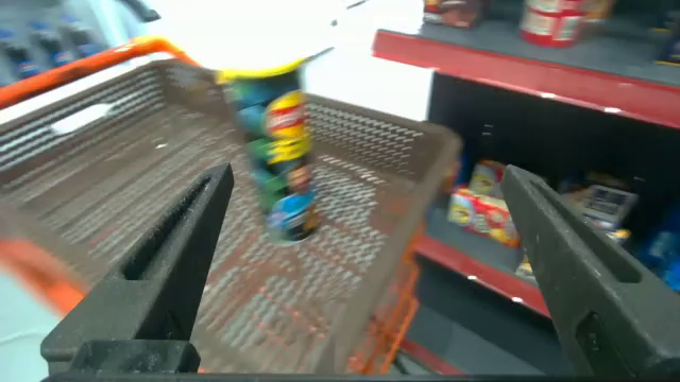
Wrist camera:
Q1. Determine the distance from pixel column 585, row 89 to pixel column 145, row 166. (Unit: inches) Leave out the unit.
A1. 23.4

Q2. Point to the basket, then give the depth in inches.
A2. column 106, row 181, 19.2 inches

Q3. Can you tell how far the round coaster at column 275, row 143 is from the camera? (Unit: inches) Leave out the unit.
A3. No round coaster in view

